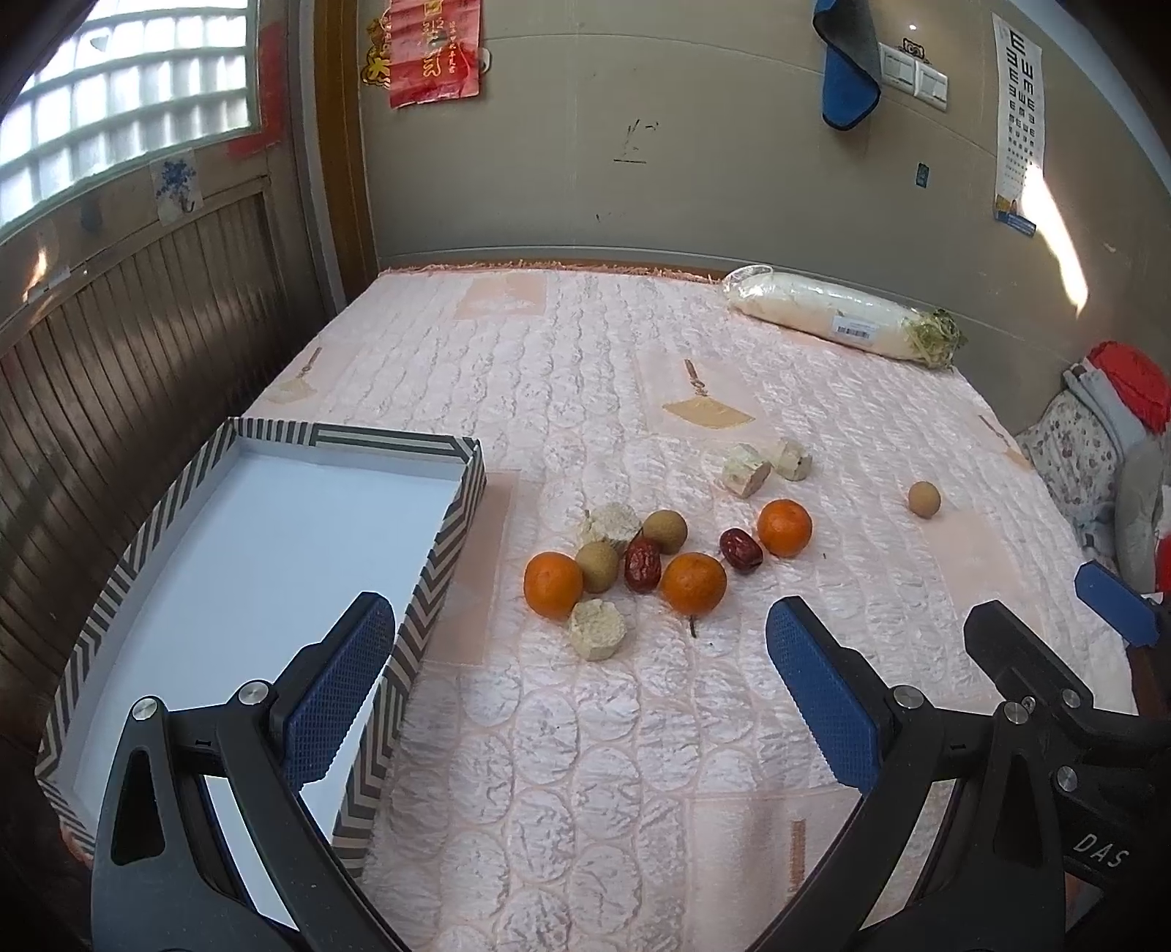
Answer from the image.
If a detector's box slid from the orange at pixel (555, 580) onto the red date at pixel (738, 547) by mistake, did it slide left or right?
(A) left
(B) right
B
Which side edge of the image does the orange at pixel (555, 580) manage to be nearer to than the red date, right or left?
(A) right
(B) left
B
